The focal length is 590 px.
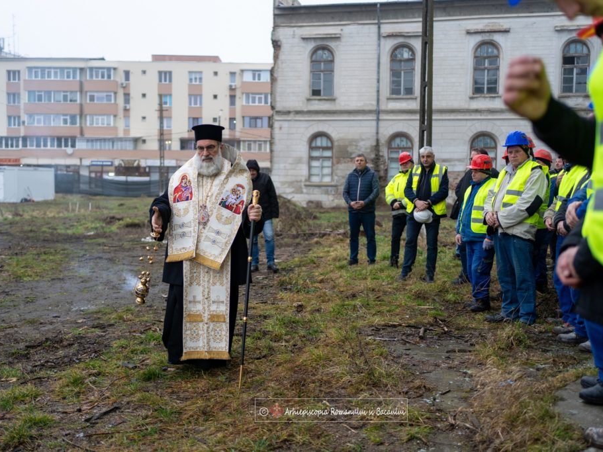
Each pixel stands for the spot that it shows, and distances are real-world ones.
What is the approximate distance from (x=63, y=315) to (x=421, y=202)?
18.5ft

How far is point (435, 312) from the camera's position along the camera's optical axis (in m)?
7.52

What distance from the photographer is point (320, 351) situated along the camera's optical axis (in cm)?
571

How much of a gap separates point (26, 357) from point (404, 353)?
152 inches

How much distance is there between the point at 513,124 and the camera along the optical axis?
28.5m

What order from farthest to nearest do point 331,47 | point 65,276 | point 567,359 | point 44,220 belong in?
point 331,47
point 44,220
point 65,276
point 567,359

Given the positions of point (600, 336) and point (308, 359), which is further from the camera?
point (308, 359)

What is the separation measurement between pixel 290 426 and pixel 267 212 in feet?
23.2

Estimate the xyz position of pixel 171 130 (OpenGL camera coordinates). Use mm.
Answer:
(-14547, 10630, -65649)

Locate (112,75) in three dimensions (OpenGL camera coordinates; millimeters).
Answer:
(-20916, 16672, -64892)

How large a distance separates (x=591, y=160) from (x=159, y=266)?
11031 millimetres

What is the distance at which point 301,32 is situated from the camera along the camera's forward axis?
98.7 ft

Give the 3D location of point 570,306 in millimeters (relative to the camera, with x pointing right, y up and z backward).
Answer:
(2801, -835, -6224)

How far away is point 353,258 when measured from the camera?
11500 millimetres

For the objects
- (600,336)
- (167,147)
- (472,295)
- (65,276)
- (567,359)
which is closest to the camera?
(600,336)

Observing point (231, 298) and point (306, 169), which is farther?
point (306, 169)

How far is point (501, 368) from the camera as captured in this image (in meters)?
5.02

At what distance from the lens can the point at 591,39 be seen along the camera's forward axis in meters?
26.4

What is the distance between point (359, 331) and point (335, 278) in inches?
136

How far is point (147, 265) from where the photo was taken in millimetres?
12847

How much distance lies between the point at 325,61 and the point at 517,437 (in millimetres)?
28233

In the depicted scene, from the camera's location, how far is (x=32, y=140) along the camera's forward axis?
65.1 meters

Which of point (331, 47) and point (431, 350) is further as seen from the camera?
point (331, 47)
